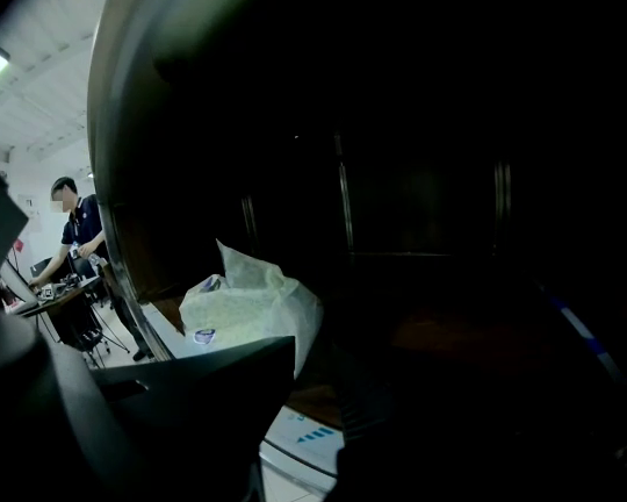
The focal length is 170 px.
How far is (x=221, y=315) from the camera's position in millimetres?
144

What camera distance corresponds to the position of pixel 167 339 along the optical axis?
0.645 ft

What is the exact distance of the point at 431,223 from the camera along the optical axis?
1.033 feet

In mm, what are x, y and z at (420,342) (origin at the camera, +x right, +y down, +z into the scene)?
(101, 87, 139)

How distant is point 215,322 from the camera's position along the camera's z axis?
146mm

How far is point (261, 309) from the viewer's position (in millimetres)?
132

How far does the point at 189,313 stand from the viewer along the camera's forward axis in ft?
0.50

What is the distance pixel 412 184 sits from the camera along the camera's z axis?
1.028ft

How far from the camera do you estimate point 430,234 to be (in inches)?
12.67

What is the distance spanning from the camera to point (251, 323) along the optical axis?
13.5 centimetres

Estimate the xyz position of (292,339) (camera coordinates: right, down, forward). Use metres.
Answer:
(-0.013, 0.053, 0.098)

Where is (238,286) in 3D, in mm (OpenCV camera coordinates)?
(-66, 31, 146)
